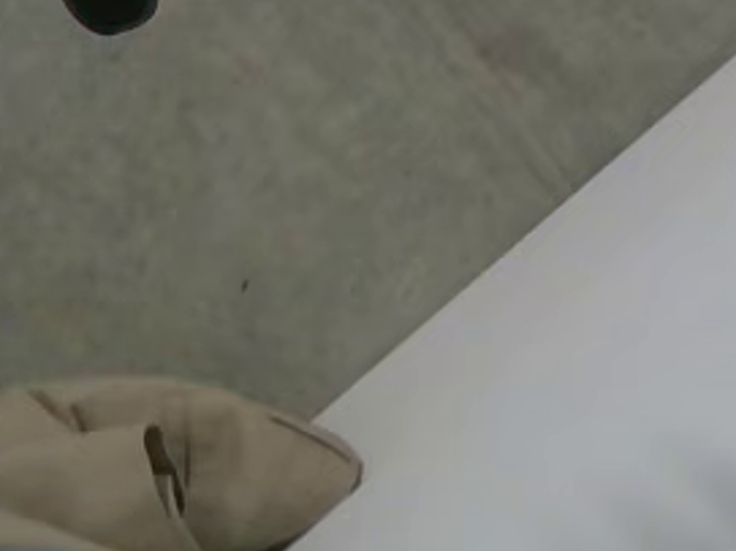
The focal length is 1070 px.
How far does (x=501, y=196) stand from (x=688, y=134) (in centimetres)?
13.8

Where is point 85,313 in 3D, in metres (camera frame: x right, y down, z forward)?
(-0.177, 0.024, 0.713)

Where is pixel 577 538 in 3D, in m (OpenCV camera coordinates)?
(0.075, 0.095, 0.377)

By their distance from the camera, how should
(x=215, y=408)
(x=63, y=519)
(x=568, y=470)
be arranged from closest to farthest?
(x=568, y=470) → (x=63, y=519) → (x=215, y=408)

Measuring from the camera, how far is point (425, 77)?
715mm

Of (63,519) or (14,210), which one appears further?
(14,210)

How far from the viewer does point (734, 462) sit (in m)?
0.34

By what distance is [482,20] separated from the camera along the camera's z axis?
71.3 cm

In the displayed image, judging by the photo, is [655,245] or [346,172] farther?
[346,172]

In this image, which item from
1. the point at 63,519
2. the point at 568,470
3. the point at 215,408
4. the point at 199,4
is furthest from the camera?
the point at 199,4

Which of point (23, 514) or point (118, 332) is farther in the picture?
point (118, 332)

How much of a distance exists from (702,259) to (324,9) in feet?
1.06

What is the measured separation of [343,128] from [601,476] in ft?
1.23

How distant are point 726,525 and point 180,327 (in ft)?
1.53

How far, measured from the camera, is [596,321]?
20.56 inches

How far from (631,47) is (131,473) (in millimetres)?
449

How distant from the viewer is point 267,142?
2.327 ft

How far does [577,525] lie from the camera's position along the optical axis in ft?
1.26

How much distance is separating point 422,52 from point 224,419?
0.28 metres

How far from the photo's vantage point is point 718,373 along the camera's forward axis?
1.301ft

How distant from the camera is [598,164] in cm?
73.9

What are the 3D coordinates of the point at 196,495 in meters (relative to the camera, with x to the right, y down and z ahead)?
(-0.089, 0.117, 0.585)

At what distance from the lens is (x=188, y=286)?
71.9 cm
